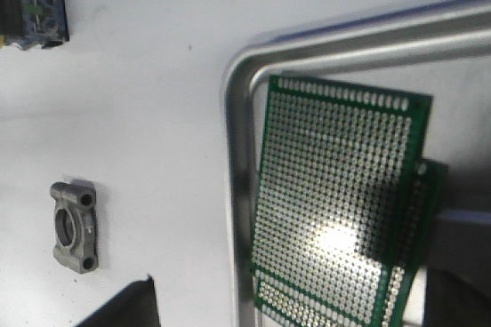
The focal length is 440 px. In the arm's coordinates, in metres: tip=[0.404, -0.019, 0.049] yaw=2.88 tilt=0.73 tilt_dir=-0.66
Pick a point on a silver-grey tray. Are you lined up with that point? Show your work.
Silver-grey tray: at (489, 54)
Going straight down, the gripper lands at: (365, 274)
Gap right in the picture ~ 0.037 m
Gap up in the picture ~ 0.065 m
Picture right, in the arm's axes = (cos(yaw), sin(yaw)) = (cos(2.88), sin(2.88)) = (-0.966, 0.259)
Picture up, in the arm's axes = (-sin(yaw), cos(yaw)) = (-0.259, -0.966)
Move = gap right * picture right + gap up * picture up = 0.037 * (-0.966, 0.259) + 0.065 * (-0.259, -0.966) = (-0.053, -0.053) m
Target = tip + move = (0.404, -0.019) + (-0.053, -0.053) = (0.351, -0.072) m
Length of the move = sqrt((-0.053)**2 + (-0.053)**2) = 0.075 m
Lined up (within 0.02 m)? 0.075 >= 0.02, so no
